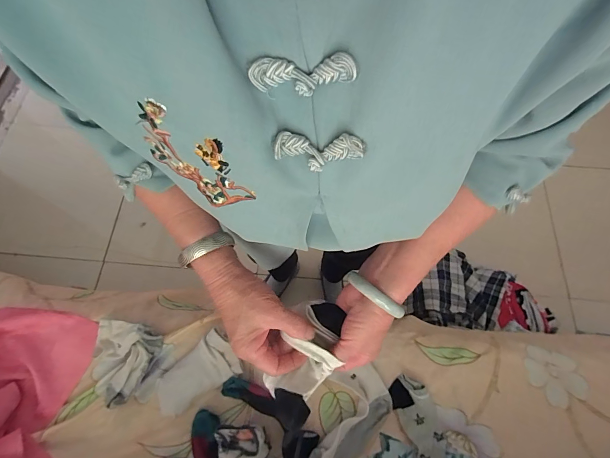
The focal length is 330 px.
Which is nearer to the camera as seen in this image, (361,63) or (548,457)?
(361,63)

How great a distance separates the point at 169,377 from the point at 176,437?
10.5 centimetres

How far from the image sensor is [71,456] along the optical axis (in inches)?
22.12

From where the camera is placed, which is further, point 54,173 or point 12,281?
point 54,173

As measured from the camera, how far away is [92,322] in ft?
2.110

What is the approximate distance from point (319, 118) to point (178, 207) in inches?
8.20

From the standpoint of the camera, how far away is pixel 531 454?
579mm

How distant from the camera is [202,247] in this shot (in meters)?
0.344

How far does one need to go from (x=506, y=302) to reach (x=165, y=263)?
1.204 metres

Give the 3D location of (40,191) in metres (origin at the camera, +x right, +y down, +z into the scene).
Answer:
(-1.119, -0.158, 1.398)

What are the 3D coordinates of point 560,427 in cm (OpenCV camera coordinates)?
(46.2, 35.8, 59.7)

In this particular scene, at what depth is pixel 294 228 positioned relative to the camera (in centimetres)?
26.0

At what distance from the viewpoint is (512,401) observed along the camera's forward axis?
617 mm

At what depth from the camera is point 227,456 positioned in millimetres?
526

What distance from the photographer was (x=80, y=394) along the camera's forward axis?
0.599 meters

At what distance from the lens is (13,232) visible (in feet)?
4.313

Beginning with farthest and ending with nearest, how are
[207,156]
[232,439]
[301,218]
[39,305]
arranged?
[39,305] > [232,439] > [301,218] > [207,156]

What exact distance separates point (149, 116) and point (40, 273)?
1.307 m

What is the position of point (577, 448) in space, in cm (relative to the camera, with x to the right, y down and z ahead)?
(48.1, 38.6, 58.3)

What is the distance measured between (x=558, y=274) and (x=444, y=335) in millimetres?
895

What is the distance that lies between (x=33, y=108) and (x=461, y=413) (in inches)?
76.31

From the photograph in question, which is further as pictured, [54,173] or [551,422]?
[54,173]

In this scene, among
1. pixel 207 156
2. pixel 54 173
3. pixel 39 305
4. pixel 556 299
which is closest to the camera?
pixel 207 156
